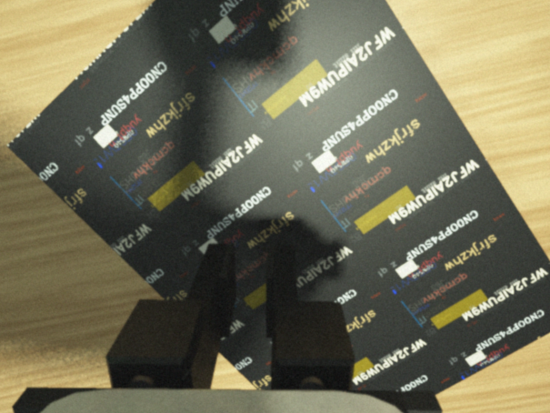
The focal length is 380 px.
### Check whether the book seen at (305, 168) lies at a greater depth than point (35, 200).
no

### depth check: point (212, 234) vs point (279, 57), which is farther
point (212, 234)

### how far away is point (105, 351) from the camera in this shot
Give it in millimetres.
240

### If you measured from the camera, would point (25, 194) or point (135, 11) be closer?
point (135, 11)

### the camera and point (385, 169) less than 99 millimeters apart?
no

### Can you estimate how far the book seen at (305, 168) is from point (35, 200), in millimetres?
150

